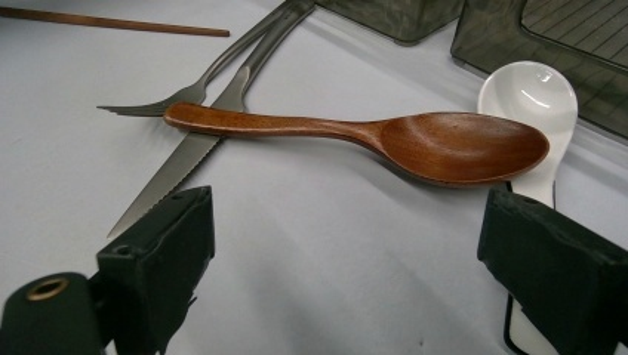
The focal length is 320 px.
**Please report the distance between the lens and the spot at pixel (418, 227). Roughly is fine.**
Close to 5 in.

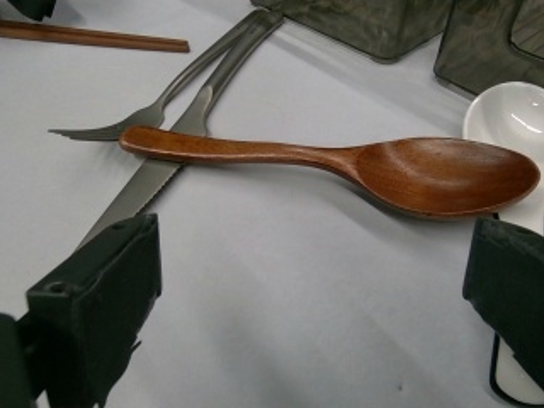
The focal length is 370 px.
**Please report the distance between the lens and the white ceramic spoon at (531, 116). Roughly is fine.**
Close to 6 in.

